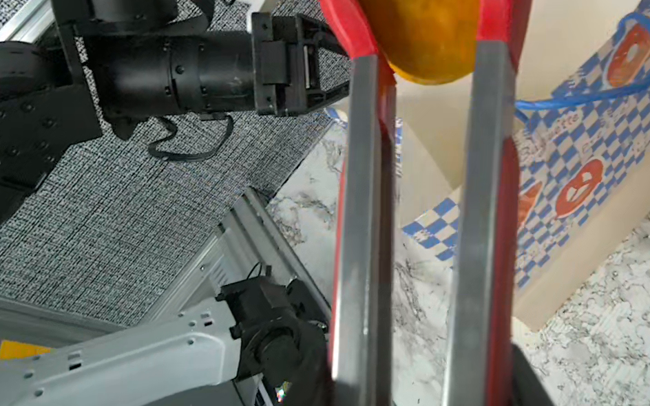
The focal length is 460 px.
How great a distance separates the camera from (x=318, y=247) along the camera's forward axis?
2.333 ft

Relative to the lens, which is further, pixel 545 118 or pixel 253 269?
pixel 253 269

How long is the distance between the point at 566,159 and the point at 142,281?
75.0 cm

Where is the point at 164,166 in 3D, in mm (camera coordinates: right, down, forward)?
(-239, -60, 786)

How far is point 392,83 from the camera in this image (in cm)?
8.7

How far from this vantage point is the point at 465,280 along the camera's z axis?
0.076m

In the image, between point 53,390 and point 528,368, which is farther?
point 53,390

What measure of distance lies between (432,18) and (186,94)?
0.899 ft

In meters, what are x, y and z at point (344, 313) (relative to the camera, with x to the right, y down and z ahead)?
(0.004, 0.017, 0.085)

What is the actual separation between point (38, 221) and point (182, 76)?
0.511 m

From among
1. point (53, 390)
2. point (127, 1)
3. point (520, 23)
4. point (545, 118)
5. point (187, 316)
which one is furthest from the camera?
point (187, 316)

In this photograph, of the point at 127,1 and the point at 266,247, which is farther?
the point at 266,247

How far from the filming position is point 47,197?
0.735 m

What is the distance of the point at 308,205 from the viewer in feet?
2.492

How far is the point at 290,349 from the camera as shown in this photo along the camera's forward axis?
0.545 meters

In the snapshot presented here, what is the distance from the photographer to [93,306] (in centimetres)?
85.8

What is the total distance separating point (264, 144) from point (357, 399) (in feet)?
2.549

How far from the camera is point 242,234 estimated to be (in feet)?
2.717

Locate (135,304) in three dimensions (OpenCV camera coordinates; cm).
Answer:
(-30.1, 14.5, 89.3)

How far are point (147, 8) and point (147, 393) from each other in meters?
0.327

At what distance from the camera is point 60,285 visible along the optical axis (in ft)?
2.669

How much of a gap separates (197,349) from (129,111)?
23.7cm

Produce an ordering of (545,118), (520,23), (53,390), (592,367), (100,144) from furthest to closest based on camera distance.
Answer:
(100,144)
(53,390)
(592,367)
(545,118)
(520,23)
